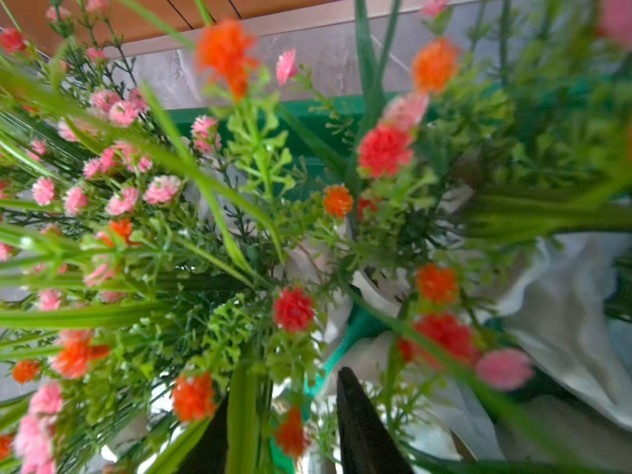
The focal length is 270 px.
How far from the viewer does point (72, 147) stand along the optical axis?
9.9 cm

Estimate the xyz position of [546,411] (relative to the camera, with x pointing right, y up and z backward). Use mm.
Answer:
(122, -87, -154)

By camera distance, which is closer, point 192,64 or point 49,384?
point 49,384

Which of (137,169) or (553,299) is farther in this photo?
(553,299)

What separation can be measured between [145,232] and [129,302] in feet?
0.06

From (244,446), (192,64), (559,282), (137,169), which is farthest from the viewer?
(192,64)

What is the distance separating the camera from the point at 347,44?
0.23 meters

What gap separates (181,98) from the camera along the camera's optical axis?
0.28 meters

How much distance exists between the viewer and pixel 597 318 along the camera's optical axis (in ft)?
0.33

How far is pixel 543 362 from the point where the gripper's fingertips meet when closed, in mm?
116

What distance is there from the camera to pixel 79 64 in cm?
11.0

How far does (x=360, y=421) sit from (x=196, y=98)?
30.8 cm

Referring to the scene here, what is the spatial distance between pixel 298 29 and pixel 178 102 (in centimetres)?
14.6

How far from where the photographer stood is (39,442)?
0.06 metres

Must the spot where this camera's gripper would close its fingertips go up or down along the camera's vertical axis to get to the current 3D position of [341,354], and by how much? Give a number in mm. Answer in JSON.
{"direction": "down", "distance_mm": 30}

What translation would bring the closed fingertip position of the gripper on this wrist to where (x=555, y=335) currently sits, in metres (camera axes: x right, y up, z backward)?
(0.103, 0.012, -0.020)

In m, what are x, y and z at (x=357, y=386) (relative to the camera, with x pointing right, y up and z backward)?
(0.013, -0.044, -0.085)

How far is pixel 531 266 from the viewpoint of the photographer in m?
0.11

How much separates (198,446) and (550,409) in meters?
0.18

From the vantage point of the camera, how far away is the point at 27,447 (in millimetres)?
57

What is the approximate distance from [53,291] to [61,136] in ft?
0.18

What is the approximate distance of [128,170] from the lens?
0.304 feet

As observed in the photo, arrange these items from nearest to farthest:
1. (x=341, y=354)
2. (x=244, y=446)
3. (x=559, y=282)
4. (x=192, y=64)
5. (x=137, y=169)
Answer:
(x=244, y=446), (x=137, y=169), (x=559, y=282), (x=341, y=354), (x=192, y=64)

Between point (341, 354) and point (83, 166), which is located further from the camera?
point (341, 354)

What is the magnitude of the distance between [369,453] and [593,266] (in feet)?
0.33

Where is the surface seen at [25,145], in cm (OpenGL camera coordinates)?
(-11.1, 3.2, -9.1)

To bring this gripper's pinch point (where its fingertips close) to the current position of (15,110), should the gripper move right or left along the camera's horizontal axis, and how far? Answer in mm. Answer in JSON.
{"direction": "left", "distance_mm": 109}
